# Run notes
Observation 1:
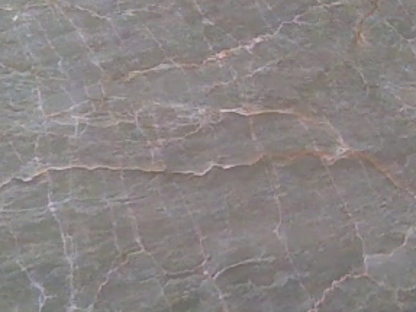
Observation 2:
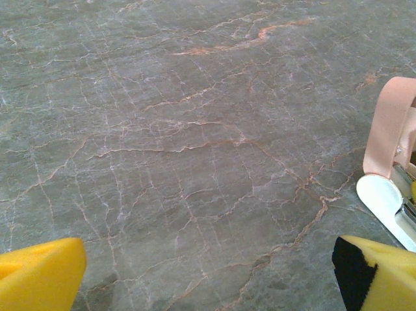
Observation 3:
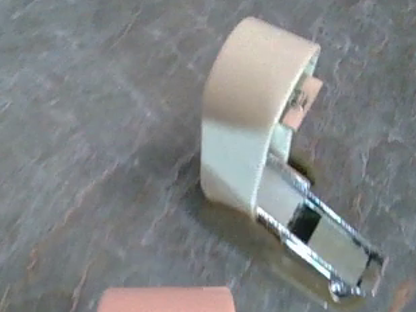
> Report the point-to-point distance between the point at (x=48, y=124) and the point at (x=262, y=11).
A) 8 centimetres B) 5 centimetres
A
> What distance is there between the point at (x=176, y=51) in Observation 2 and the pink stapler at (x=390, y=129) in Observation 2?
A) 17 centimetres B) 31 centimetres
A
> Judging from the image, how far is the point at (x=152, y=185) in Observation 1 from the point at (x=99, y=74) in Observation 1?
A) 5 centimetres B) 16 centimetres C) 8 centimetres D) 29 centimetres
A
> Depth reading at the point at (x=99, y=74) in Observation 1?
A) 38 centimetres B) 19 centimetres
B
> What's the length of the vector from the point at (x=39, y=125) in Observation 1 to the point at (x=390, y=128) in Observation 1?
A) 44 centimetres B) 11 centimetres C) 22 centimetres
B
